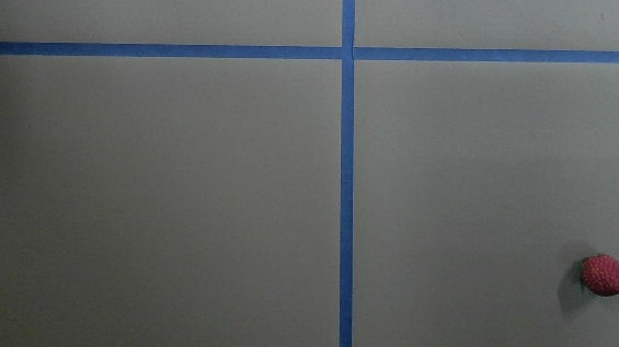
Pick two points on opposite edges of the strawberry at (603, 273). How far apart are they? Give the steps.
Actual size: about 3.0 cm
Endpoints: (603, 254), (603, 296)
Size in pixels = 296 - 254 = 42 px
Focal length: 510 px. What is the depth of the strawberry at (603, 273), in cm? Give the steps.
Depth = focal length * actual size / size in pixels = 510 * 3.0 / 42 = 36.4 cm
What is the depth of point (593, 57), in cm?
41.0
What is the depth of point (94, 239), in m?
0.39
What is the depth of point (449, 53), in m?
0.41
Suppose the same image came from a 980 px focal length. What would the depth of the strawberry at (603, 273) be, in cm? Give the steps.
Depth = focal length * actual size / size in pixels = 980 * 3.0 / 42 = 70.0 cm
